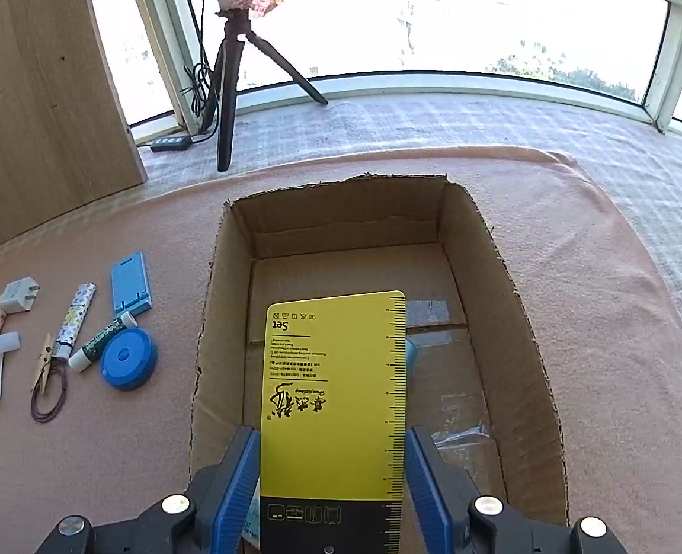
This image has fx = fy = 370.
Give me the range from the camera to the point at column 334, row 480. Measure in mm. 106
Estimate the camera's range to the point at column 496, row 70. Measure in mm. 514
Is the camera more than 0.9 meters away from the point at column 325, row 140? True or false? False.
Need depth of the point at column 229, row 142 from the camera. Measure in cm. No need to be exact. 39
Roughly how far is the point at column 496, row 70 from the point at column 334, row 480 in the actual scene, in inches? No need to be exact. 25
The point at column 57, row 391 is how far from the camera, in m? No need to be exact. 0.23
